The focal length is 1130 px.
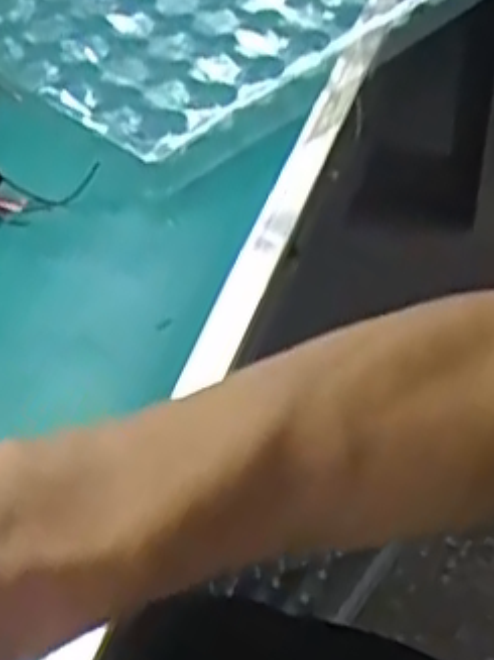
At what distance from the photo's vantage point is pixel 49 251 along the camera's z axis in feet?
1.694

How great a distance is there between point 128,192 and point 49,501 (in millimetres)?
285

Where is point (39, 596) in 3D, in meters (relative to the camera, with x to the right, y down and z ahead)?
(-0.050, 0.064, 0.267)

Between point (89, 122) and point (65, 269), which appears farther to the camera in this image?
point (89, 122)

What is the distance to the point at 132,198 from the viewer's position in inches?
21.51

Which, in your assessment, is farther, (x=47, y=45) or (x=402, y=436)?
(x=47, y=45)

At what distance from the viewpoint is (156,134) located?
1.859ft

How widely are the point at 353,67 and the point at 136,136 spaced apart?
0.419 ft

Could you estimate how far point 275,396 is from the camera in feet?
1.006

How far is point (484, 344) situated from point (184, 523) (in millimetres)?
118

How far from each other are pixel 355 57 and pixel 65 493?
1.269ft

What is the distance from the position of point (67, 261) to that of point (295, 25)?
20.2 centimetres

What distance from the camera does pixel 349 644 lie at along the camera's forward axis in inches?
24.49

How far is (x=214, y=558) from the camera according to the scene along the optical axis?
303mm

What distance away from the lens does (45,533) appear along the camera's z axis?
10.80 inches

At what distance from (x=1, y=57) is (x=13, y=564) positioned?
41.2 centimetres

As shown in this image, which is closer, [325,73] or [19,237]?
[19,237]

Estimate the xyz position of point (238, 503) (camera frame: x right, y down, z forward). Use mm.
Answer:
(-2, 47, 302)

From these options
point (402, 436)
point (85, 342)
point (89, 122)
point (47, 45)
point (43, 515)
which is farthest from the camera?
point (47, 45)

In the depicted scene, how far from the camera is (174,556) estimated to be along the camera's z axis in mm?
294

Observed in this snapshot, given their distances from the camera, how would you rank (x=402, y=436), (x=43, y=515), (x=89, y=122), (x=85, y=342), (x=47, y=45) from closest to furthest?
(x=43, y=515)
(x=402, y=436)
(x=85, y=342)
(x=89, y=122)
(x=47, y=45)

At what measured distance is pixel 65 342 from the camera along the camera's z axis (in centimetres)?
48.1

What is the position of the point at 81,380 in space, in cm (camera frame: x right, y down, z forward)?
(-6.8, 2.1, 46.7)
